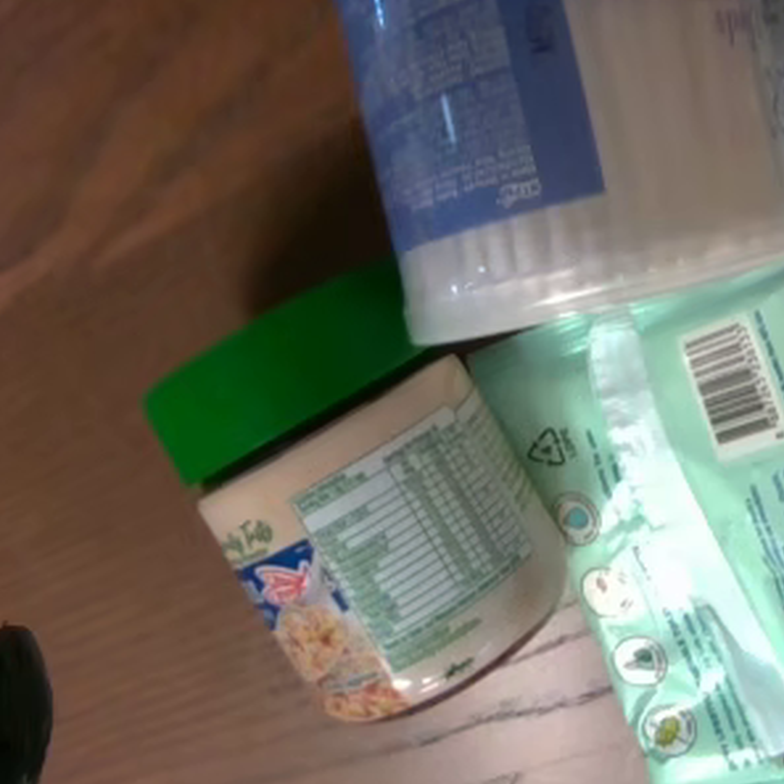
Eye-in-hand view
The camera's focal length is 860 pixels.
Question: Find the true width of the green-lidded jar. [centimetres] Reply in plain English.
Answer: Roughly 6.1 cm.

